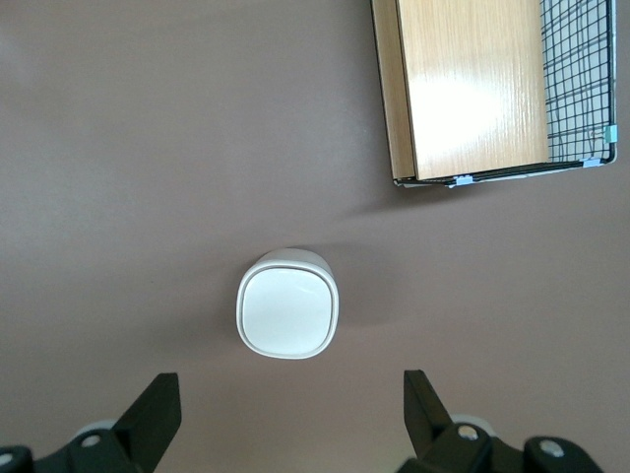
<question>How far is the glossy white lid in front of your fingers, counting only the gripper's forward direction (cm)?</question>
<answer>33.7 cm</answer>
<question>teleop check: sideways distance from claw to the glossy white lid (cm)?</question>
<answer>left 3.4 cm</answer>
